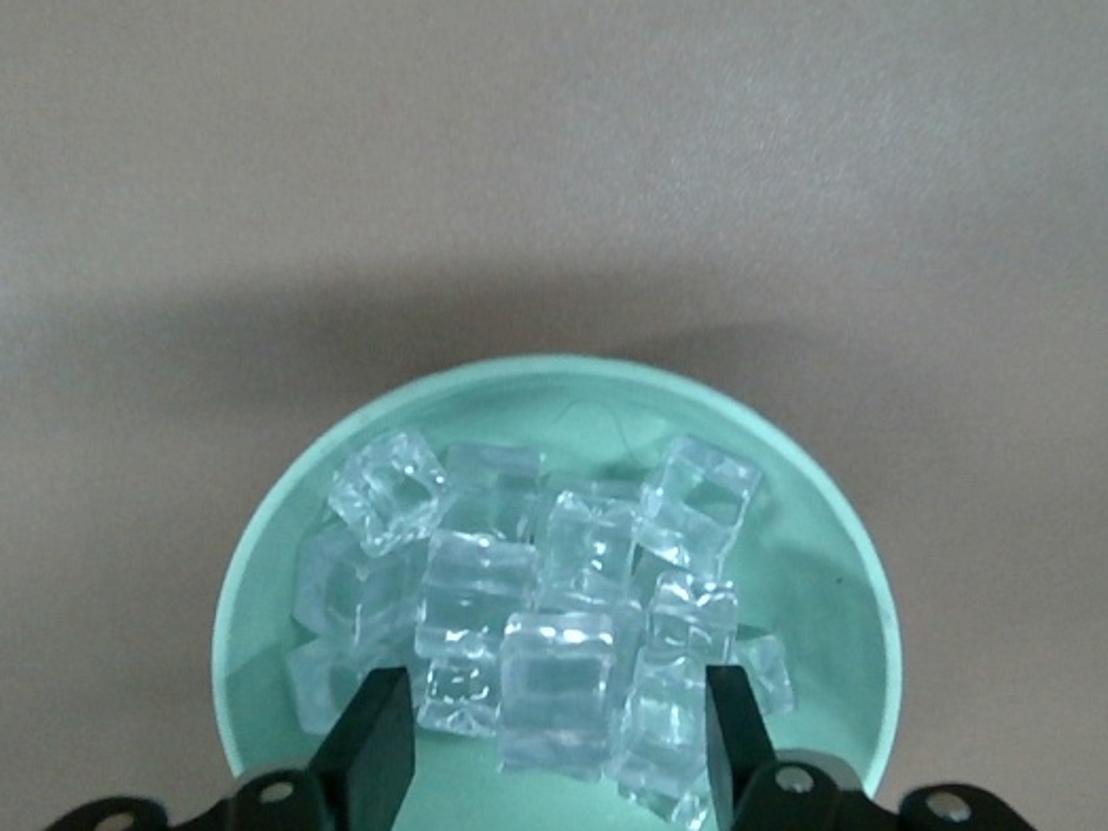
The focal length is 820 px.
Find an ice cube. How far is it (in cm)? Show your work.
Pixel: (481, 577)
Edges: (471, 658), (483, 536)
Apparent size = sqrt((483 - 471)^2 + (658 - 536)^2) = 123 px
True size: about 2.7 cm
Depth = focal length * true size / apparent size = 820 * 2.7 / 123 = 18.0 cm
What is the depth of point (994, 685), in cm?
22.1
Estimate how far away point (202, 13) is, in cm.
18.5
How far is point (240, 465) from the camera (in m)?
0.207
